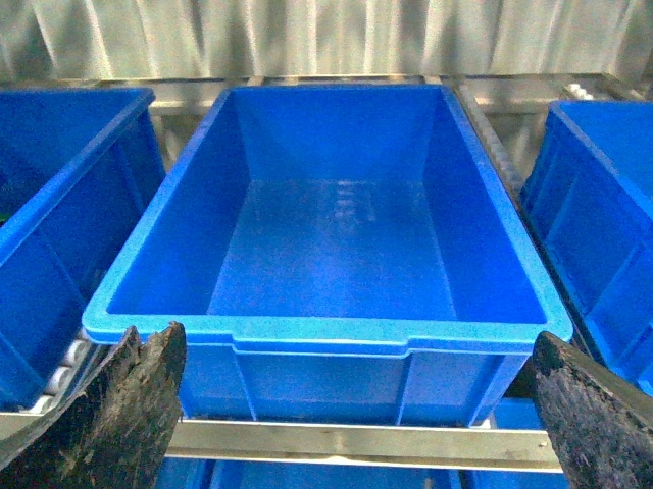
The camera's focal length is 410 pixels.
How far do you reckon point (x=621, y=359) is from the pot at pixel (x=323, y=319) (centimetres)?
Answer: Not in this picture
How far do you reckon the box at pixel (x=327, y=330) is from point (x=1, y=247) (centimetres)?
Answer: 29.8
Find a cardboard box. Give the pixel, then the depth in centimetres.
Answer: Not visible
